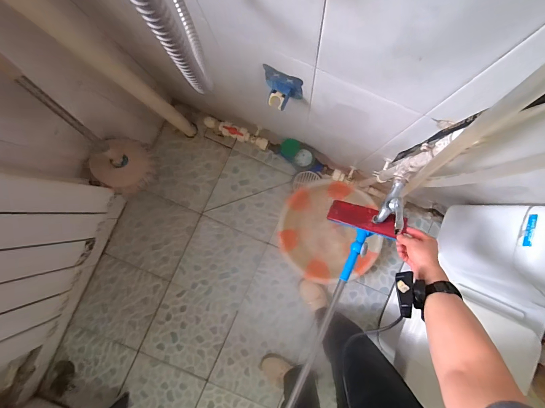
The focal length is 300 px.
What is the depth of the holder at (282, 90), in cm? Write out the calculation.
Edge pixels: (263, 64), (302, 99)
Real size ≈ 10.8 cm
Apparent size = √((302 - 263)² + (99 - 64)²) = 52 px
Distance = focal length · real size / apparent size = 300 · 10.8 / 52 = 62.3 cm
